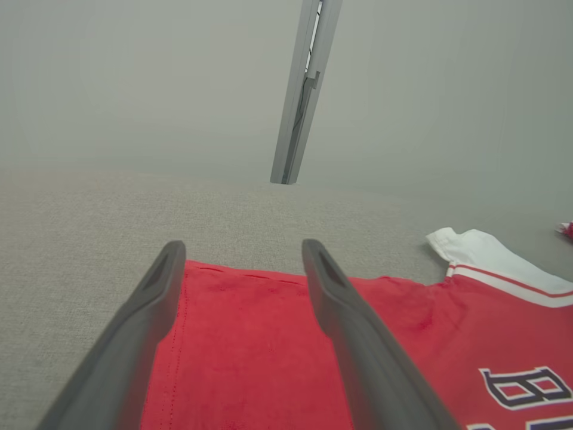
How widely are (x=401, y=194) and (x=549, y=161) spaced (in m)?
0.376

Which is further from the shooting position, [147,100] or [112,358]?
[147,100]

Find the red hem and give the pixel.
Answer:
[247,276]

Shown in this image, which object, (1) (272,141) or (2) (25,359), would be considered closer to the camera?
(2) (25,359)

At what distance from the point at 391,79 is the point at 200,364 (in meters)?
0.675

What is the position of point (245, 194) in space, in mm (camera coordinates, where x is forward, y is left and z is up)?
(380, 54, 26)

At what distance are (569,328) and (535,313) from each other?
0.095 ft

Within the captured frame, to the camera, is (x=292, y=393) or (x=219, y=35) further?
(x=219, y=35)

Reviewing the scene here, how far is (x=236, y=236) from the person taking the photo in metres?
0.287

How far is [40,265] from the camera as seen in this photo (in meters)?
0.204

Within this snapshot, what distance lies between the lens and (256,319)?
20.2 centimetres

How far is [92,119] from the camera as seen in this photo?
0.578 metres

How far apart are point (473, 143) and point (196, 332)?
0.799 metres

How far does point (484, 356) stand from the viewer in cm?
21.0

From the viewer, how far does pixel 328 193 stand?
43.4 cm

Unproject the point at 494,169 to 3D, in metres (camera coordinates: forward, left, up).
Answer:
(0.797, -0.519, 0.112)

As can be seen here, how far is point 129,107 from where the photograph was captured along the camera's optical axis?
0.581 m

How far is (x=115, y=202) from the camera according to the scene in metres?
0.305
